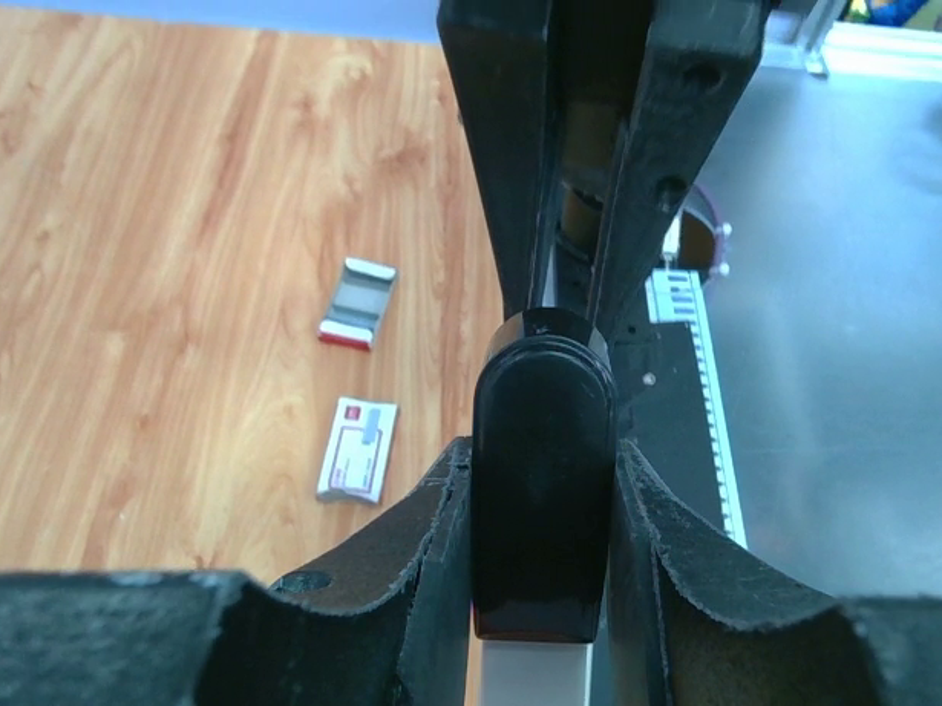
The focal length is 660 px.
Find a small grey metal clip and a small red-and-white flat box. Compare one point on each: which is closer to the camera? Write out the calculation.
Small grey metal clip: pixel (357, 302), depth ≈ 48.4 cm
Small red-and-white flat box: pixel (357, 449), depth ≈ 42.3 cm
Compare the depths: 42.3 < 48.4
Closer to the camera: small red-and-white flat box
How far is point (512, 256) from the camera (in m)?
0.173
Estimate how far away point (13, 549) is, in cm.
38.0
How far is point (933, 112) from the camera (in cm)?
68.8
